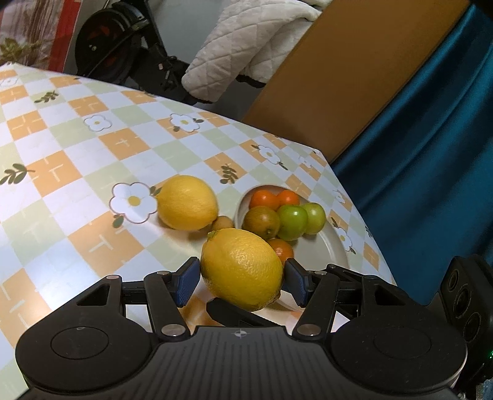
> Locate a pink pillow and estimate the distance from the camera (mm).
I can't answer that: there isn't a pink pillow in the photo.
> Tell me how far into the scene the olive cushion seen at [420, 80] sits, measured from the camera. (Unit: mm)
I don't see the olive cushion anywhere in the frame.
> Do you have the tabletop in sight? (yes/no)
Yes.
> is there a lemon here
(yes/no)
Yes.
